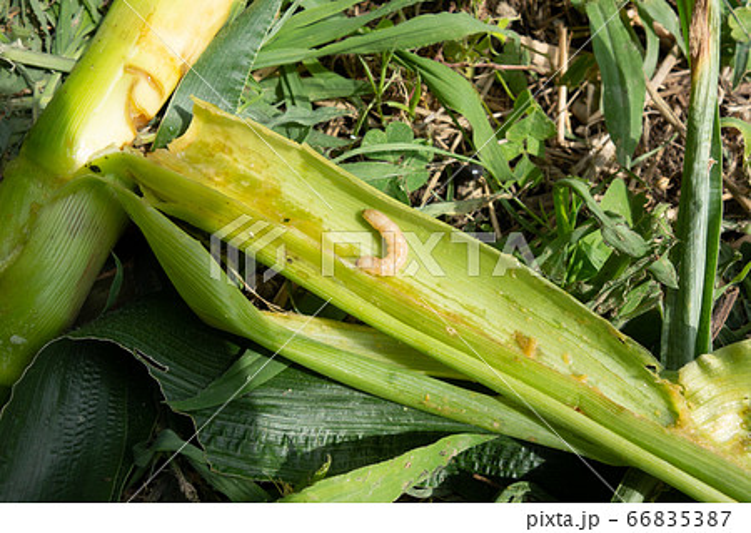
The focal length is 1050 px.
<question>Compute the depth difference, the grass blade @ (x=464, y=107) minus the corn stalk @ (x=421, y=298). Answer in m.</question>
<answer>0.048m</answer>
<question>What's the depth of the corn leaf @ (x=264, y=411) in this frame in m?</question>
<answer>0.283m</answer>
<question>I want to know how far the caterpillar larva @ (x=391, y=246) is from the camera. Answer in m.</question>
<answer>0.276m</answer>
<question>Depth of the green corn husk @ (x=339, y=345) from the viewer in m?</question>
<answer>0.287m</answer>
